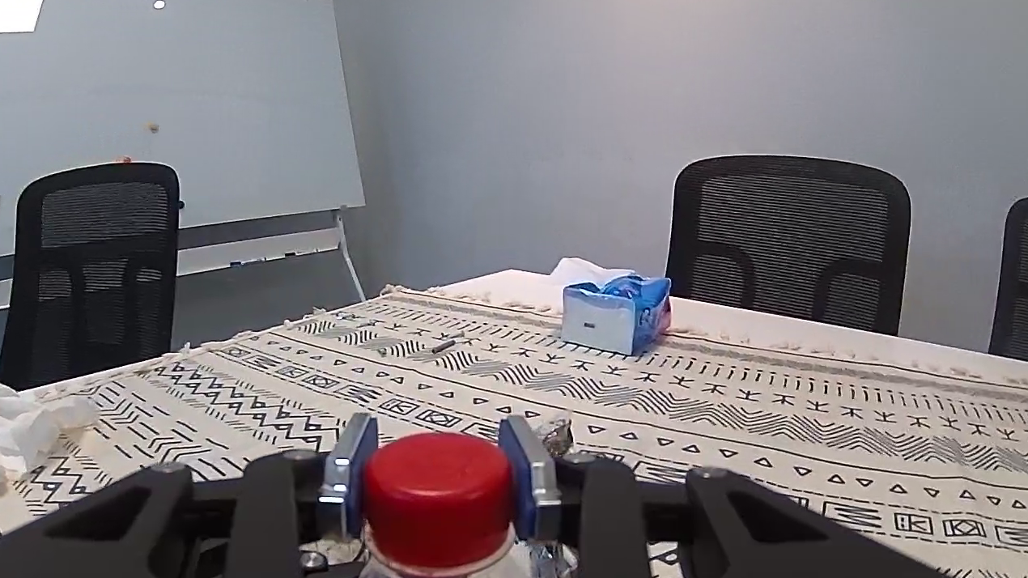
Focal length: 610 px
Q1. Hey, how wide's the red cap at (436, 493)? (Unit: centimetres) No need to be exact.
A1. Roughly 3 cm.

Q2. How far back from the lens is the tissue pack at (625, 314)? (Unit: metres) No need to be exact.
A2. Roughly 0.72 m.

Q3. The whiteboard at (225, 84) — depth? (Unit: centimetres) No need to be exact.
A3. Roughly 201 cm.

